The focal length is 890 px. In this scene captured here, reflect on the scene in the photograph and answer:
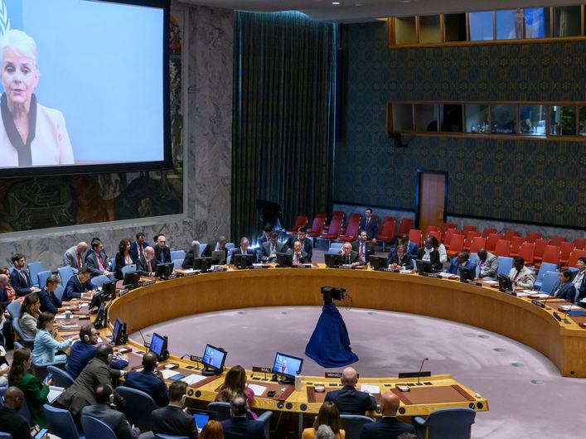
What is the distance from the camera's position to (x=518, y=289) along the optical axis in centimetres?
1349

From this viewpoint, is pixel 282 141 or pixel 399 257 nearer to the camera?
pixel 399 257

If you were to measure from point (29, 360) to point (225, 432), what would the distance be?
2.04 metres

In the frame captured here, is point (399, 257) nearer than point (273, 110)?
Yes

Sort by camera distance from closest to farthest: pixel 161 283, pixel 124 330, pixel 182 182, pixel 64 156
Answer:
pixel 124 330 → pixel 161 283 → pixel 64 156 → pixel 182 182

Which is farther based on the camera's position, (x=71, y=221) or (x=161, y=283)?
(x=71, y=221)

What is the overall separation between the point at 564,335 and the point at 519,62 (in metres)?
9.46

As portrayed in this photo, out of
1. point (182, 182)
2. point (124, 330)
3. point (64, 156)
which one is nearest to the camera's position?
point (124, 330)

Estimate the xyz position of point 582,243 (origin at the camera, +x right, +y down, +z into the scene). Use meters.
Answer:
(5.61, 0.48, 17.63)

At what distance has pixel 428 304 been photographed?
1456 cm

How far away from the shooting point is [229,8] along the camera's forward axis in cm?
1839

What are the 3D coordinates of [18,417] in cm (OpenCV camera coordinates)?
(-212, 153, 680)

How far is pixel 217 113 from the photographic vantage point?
18692 mm

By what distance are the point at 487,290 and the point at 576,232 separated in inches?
239

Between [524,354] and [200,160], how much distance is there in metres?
8.61

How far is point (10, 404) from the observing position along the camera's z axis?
687cm

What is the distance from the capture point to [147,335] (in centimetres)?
1275

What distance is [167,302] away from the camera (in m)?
13.7

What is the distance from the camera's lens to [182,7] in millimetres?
17799

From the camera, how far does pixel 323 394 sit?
27.4ft

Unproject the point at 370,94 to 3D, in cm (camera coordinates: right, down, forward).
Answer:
(185, -301, 2161)

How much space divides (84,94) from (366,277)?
19.9ft

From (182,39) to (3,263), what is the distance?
19.5 feet
